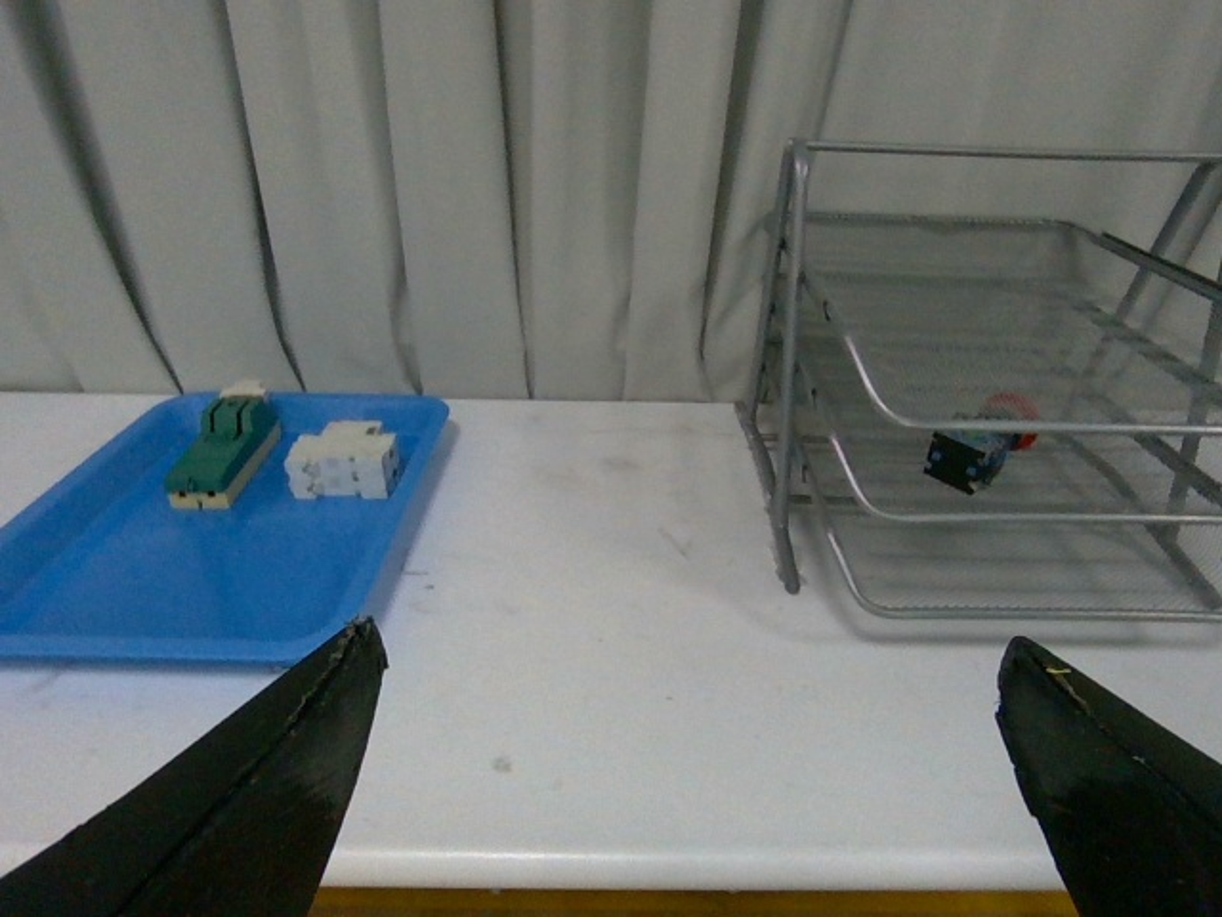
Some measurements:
**Question:** I'd like to know the width of the green-and-cream block at column 222, row 449. (Unit: centimetres) Reply in plain English.
**Answer:** Roughly 5.4 cm.

**Question:** What's the z-distance of the white block at column 346, row 465 from the camera? (Unit: centimetres) Reply in plain English.
**Answer:** Estimated at 58.0 cm.

**Question:** How wide must the gripper open to fit around the white block at column 346, row 465? (Unit: centimetres) Reply in plain English.
**Answer:** 8.2 cm wide.

**Question:** What's the camera's distance to the white worktop? (Unit: centimetres) Reply in plain English.
**Answer:** Roughly 47.5 cm.

**Question:** Give the depth of the green-and-cream block at column 222, row 449 relative to the camera. (Unit: centimetres) Reply in plain English.
**Answer:** Somewhere near 59.8 cm.

